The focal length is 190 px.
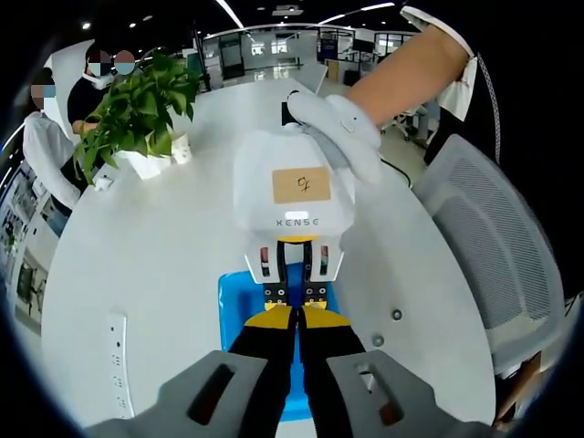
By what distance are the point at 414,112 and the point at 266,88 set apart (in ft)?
5.444

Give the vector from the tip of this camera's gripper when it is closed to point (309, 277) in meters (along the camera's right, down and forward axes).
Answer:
(0.008, -0.007, 0.050)

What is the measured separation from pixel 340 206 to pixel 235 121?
679 mm

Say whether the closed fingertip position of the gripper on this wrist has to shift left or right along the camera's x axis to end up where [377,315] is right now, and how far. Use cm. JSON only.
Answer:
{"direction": "right", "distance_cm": 10.0}

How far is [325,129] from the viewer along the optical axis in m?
0.085

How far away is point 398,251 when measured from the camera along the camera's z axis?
26.8 centimetres

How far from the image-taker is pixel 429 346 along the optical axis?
169 millimetres

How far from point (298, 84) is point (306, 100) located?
1.286 m

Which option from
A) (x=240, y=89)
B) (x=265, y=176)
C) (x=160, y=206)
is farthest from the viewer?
(x=240, y=89)

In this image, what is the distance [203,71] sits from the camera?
3.529 feet

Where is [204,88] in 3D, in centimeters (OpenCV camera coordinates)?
(-79.8, -114.5, 125.7)

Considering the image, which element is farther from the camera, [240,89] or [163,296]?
[240,89]

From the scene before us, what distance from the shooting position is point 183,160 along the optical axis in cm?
44.7

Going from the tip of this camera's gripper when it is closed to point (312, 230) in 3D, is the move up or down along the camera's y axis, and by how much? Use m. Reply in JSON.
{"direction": "up", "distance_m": 0.054}

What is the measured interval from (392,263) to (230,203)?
295 mm

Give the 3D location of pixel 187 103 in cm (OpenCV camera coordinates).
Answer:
(-26.2, -28.0, 34.7)

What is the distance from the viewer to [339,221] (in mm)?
90

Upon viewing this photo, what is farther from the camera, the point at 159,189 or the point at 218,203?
the point at 159,189

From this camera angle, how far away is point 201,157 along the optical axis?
0.464 meters

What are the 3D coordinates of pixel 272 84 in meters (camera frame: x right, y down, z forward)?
(-0.166, -0.941, 1.091)

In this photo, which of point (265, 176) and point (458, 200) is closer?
point (265, 176)

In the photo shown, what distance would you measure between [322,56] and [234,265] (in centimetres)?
582.8

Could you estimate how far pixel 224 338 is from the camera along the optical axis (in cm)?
15.4

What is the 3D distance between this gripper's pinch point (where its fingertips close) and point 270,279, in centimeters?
5.6

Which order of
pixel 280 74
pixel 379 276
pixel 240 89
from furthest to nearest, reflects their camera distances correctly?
1. pixel 280 74
2. pixel 240 89
3. pixel 379 276

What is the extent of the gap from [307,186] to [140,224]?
0.415 meters

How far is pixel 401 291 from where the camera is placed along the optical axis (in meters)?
0.226
